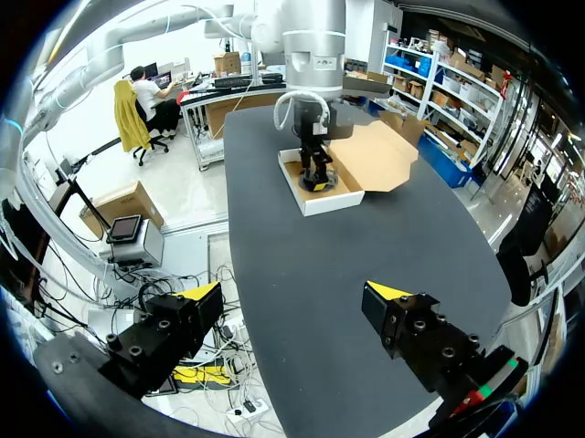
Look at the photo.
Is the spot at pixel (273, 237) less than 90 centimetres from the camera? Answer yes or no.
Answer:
yes
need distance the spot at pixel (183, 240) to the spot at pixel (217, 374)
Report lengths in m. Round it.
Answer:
That's roughly 0.84 metres.
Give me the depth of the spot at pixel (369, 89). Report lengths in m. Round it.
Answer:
Roughly 1.90 metres.
